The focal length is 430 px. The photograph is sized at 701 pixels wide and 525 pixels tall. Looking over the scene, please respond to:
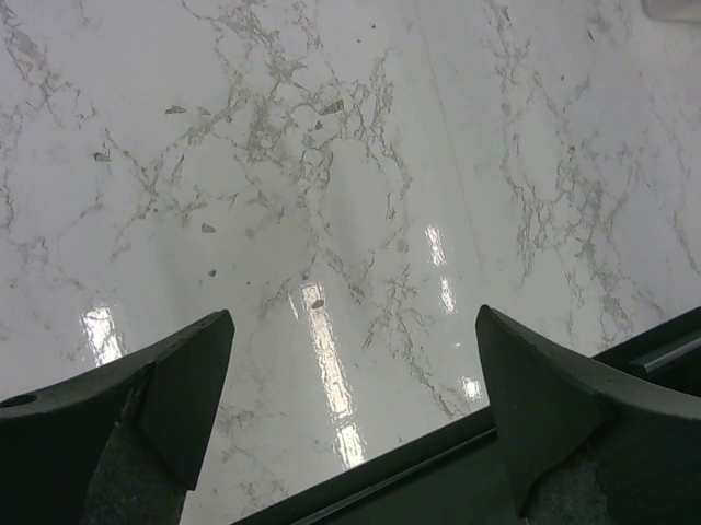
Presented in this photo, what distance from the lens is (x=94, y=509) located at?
0.243 ft

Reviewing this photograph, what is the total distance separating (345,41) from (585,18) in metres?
0.32

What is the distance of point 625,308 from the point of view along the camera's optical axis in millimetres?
493

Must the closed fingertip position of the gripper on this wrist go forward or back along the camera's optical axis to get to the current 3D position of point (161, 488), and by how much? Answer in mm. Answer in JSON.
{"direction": "back", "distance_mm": 54}

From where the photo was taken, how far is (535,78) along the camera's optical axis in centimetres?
46.3

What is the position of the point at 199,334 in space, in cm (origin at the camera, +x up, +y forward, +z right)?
(-1.9, 11.8, -4.3)

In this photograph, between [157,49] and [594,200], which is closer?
[157,49]

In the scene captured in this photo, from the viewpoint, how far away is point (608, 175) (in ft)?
1.63

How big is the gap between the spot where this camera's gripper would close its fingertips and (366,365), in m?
0.23

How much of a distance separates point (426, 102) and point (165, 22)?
0.23 metres

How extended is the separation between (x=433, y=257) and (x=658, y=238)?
1.085 feet

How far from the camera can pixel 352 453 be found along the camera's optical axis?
1.159 feet

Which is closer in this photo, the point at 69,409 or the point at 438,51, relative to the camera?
the point at 69,409

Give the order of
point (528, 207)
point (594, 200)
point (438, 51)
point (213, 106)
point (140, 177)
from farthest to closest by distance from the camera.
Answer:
1. point (594, 200)
2. point (528, 207)
3. point (438, 51)
4. point (213, 106)
5. point (140, 177)

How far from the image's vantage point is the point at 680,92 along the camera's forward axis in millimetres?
564

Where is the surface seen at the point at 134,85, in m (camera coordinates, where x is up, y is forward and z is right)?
(0.130, 0.309, -0.162)

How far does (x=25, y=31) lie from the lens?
285mm

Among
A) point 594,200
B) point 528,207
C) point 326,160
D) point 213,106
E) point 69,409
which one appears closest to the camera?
point 69,409

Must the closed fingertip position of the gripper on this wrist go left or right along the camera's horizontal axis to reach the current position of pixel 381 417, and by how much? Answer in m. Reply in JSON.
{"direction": "right", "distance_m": 0.023}

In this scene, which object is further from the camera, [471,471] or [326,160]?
[471,471]

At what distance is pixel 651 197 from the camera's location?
20.66 inches

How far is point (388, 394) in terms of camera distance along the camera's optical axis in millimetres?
369

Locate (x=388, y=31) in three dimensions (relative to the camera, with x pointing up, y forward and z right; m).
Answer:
(0.216, 0.395, 0.029)

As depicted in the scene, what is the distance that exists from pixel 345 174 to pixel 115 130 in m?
0.18

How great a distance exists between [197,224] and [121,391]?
0.838 ft

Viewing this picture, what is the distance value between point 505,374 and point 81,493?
100 mm

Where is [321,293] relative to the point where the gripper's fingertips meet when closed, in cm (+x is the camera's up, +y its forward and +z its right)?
(-0.5, 20.3, -2.7)
